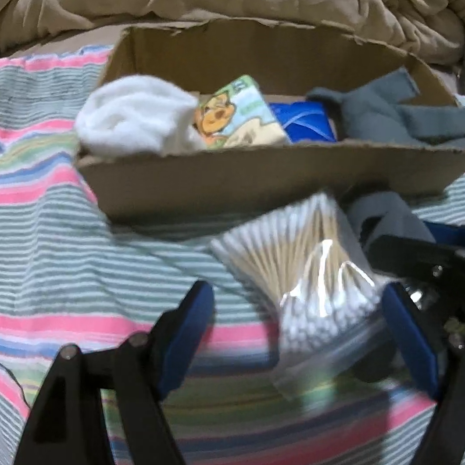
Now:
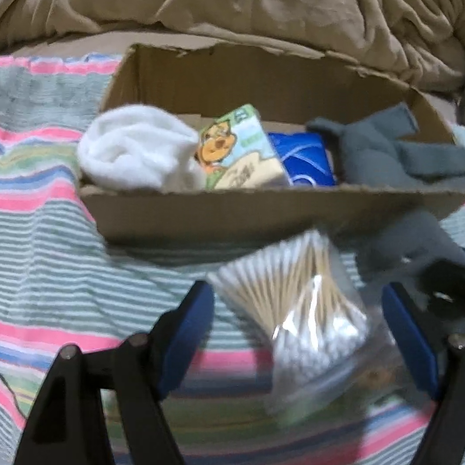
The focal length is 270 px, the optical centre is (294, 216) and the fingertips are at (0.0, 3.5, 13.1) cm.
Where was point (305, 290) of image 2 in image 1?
[311, 256]
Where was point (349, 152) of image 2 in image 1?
[351, 119]
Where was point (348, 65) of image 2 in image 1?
[345, 33]
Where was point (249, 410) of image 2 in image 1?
[258, 387]
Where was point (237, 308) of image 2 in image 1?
[244, 278]
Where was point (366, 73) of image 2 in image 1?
[362, 40]
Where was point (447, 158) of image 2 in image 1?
[450, 120]
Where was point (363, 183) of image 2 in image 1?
[367, 140]
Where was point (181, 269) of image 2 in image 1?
[186, 242]
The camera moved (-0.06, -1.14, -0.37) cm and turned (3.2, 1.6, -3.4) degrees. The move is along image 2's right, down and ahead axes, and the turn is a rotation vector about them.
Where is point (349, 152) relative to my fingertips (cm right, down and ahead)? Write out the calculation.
Same point in image 1: (351, 119)
Lens distortion: too large to triangulate
Depth ≈ 19.2 cm
Right of the camera ≈ 4.0 cm
Down from the camera ≈ -4.7 cm
Offset = (right, down, depth) - fingertips = (4.0, -4.7, 19.2) - (0.0, 3.5, 13.1) = (4.0, -8.2, 6.1) cm
Would the fingertips close on that exact spot? no
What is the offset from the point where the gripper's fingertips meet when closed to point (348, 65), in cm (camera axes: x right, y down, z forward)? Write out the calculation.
Same point in image 1: (345, 33)
Lens distortion: too large to triangulate
Depth ≈ 19.1 cm
Right of the camera ≈ 4.4 cm
Down from the camera ≈ -12.3 cm
Offset = (right, down, depth) - fingertips = (4.4, -12.3, 19.1) - (0.0, 3.5, 13.1) = (4.4, -15.8, 6.0) cm
Would the fingertips close on that exact spot? no
